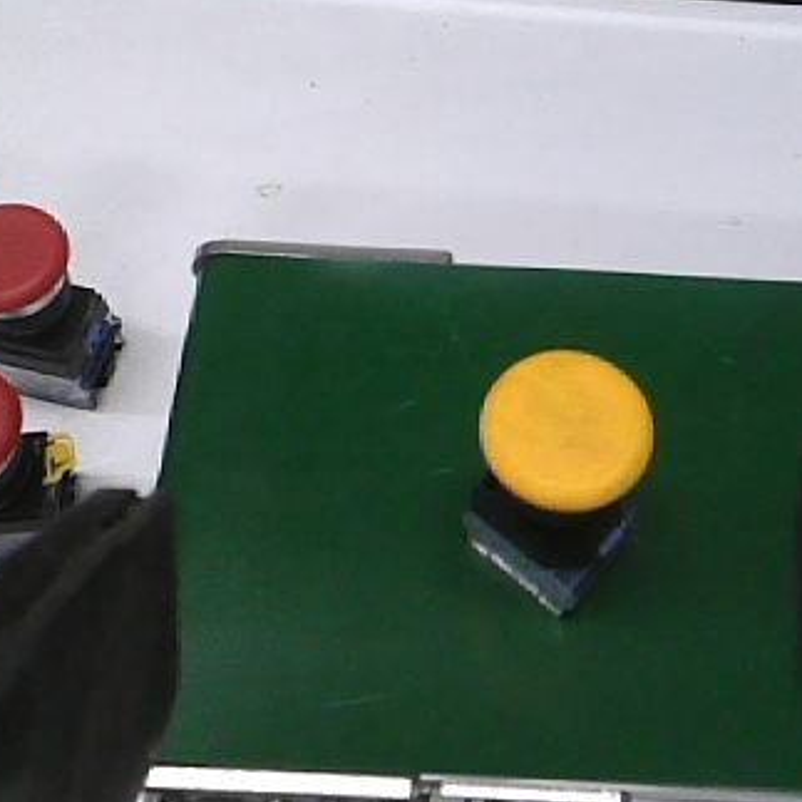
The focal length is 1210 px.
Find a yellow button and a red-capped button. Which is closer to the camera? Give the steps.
Yellow button: at (564, 420), depth ≈ 27.5 cm
Red-capped button: at (1, 259), depth ≈ 36.0 cm
Depths: 27.5 < 36.0
Closer: yellow button
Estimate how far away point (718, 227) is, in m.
0.464
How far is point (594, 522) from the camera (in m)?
0.298
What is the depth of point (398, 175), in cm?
47.3
